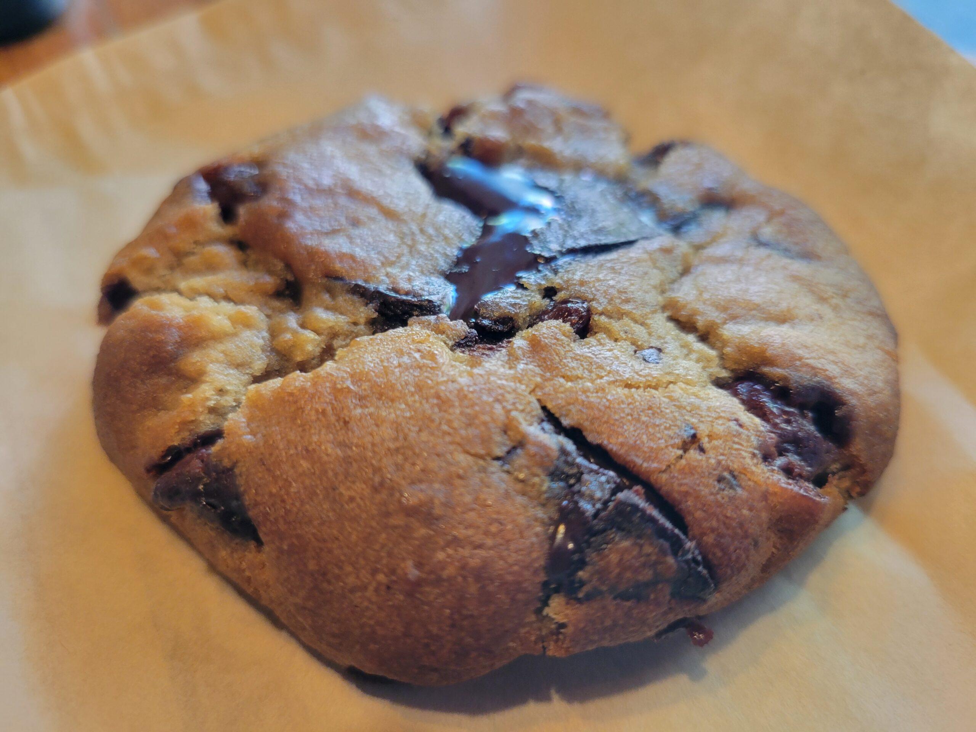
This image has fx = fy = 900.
1. What's the end-to-end length of the melted chocolate chunk seen at (612, 512)?
27 mm
2. How wide is the large round cookie seen at (487, 380), for grasping purposes?
98 mm
3. 27 mm of clearance, enough for the melted chocolate chunk seen at (612, 512)?
Yep
4. how far away is the melted chocolate chunk seen at (612, 512) from the camera in this shot
99 mm
5. From the camera, how far is the large round cookie seen at (487, 380)?
104 mm
